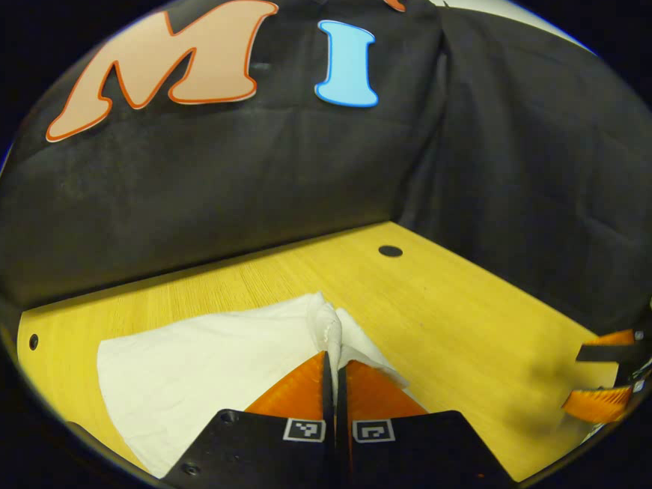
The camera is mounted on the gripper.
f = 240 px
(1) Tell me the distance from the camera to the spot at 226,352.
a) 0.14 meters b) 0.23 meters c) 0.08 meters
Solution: b)
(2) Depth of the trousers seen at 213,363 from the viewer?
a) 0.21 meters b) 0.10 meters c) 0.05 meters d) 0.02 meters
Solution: a)
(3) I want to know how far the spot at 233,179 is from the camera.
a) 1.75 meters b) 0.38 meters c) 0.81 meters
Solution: b)
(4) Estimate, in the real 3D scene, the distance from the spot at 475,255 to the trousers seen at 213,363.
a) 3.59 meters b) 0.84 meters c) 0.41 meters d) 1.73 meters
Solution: b)
